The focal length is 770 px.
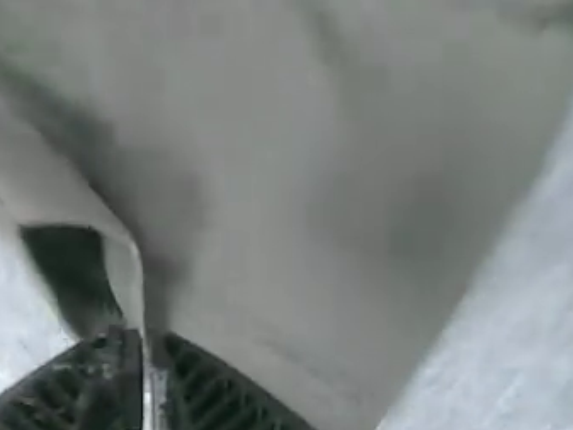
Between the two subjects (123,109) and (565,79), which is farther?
(565,79)

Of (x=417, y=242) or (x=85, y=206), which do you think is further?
(x=417, y=242)

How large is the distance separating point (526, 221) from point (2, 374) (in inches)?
4.98

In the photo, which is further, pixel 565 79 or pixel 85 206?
pixel 565 79

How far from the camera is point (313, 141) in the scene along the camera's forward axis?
16.0cm

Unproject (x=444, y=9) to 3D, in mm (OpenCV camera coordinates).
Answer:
(31, -41, 162)

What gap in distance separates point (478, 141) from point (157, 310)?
0.08 meters

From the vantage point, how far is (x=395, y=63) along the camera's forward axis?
0.16 metres

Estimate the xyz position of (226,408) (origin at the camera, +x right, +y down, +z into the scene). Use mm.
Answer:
(-9, 28, 112)

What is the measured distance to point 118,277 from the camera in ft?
0.51

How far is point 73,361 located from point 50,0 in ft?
0.23

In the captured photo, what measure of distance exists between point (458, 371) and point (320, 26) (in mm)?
88

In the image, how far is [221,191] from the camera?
15.8 centimetres

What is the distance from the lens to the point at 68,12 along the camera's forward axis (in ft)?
0.48

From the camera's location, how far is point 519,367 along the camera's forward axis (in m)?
0.19

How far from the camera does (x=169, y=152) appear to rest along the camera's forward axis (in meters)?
0.15

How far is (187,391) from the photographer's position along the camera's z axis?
0.384 feet

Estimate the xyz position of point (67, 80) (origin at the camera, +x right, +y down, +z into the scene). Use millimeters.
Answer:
(-43, -26, 148)

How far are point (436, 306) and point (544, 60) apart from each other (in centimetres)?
5.7

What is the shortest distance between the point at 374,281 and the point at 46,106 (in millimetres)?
79

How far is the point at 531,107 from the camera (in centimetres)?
17.2
